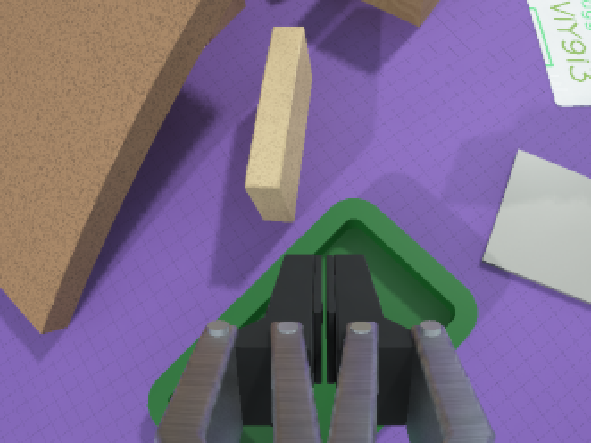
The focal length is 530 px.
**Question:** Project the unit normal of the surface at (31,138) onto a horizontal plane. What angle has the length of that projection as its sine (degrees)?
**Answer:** approximately 24°

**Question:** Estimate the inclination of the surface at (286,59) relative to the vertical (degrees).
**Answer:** approximately 89°

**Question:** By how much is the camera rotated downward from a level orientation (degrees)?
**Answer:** approximately 71°

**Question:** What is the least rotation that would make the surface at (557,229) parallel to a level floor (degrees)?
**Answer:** approximately 0°

